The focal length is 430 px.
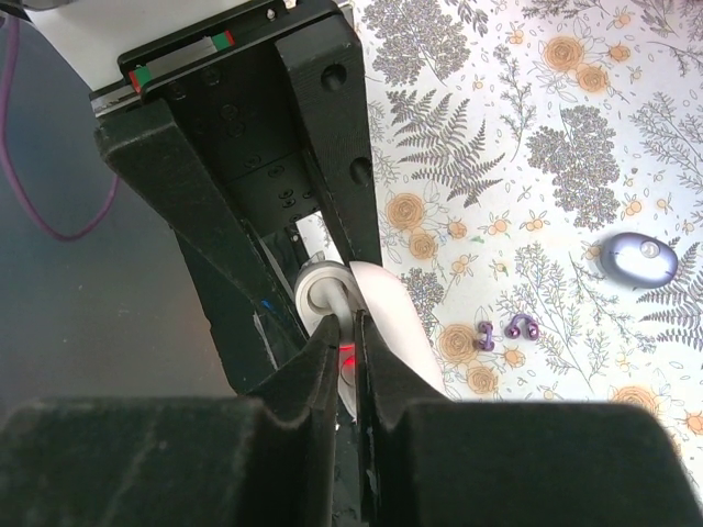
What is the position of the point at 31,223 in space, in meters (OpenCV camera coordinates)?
(-0.394, -0.055, 0.524)

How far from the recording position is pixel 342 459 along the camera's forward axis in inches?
17.34

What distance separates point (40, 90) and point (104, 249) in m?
0.234

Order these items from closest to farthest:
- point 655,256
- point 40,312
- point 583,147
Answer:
point 655,256, point 583,147, point 40,312

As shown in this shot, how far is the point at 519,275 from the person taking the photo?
1.426ft

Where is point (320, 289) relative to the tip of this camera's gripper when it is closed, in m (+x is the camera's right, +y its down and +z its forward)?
(-0.010, -0.012, 0.004)

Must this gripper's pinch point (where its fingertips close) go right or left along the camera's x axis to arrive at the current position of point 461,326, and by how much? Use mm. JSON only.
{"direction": "right", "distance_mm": 113}

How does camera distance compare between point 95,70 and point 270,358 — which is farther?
point 270,358

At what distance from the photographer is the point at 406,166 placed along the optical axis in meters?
0.465

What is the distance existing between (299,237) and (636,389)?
367 mm

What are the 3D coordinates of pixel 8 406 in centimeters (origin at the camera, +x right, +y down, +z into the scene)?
(-40.3, 16.2, 50.0)

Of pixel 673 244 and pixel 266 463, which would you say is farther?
pixel 673 244

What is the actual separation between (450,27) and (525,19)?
0.080m

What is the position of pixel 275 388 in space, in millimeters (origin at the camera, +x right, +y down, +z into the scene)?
(-15, 23, 84)

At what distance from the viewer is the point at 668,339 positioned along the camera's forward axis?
1.338ft

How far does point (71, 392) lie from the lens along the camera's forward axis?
490 millimetres

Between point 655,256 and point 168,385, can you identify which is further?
point 168,385

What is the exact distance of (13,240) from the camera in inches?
20.63

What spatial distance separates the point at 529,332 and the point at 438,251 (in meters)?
0.119

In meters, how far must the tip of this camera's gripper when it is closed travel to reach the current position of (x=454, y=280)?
0.313

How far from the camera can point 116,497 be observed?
30 millimetres

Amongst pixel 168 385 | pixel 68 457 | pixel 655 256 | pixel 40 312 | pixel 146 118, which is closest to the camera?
pixel 68 457

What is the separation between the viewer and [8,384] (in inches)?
19.79

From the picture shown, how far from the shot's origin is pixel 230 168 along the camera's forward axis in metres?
0.152

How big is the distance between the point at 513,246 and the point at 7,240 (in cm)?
59.6

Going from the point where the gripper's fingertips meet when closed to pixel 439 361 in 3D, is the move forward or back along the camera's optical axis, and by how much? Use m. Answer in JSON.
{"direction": "forward", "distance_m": 0.285}

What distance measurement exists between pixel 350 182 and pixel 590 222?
37.5 cm
